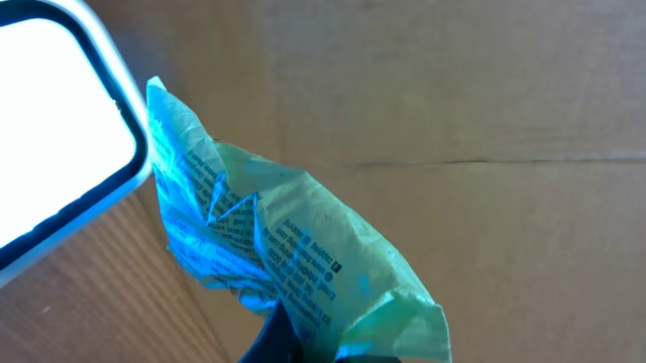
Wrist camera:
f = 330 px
Question: What's the distance to the spot at (152, 252) from the camera position in centimeters?
Answer: Roughly 26cm

Question: Depth estimate for the spot at (207, 342), please. In centimeters, please.
Answer: Roughly 33cm

Question: Which lies at a shorter distance from the camera: the spot at (381, 293) or the spot at (160, 344)?
Answer: The spot at (381, 293)

Question: Need depth of the spot at (498, 107) from the camera. In centimeters, please.
Answer: Roughly 18cm

Question: which is nearer, the spot at (524, 155) or the spot at (479, 240)
Answer: The spot at (524, 155)

